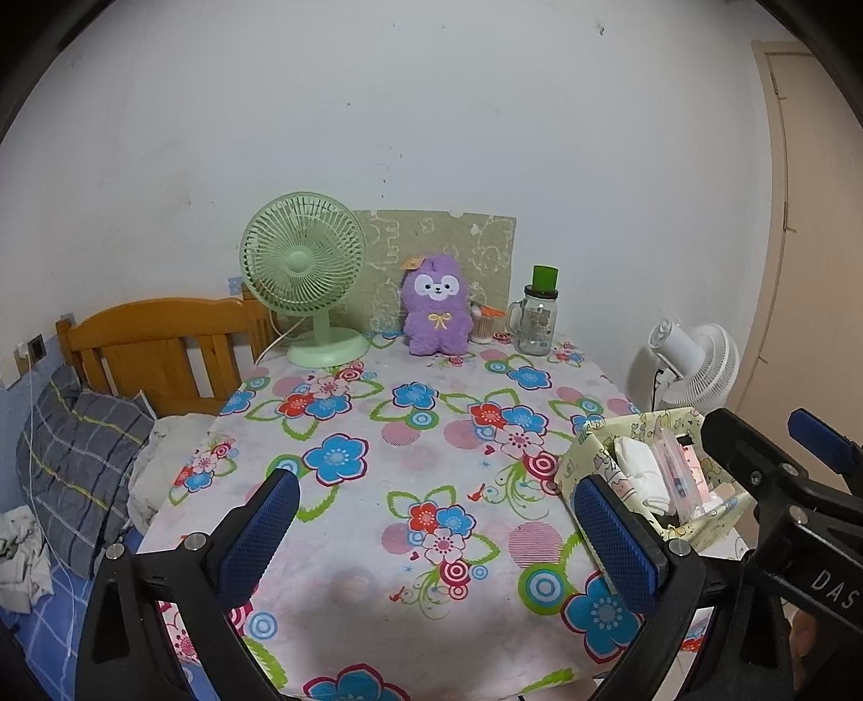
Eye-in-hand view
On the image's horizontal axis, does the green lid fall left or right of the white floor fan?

Left.

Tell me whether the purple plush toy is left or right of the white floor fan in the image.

Left.

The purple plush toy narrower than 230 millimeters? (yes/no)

Yes.

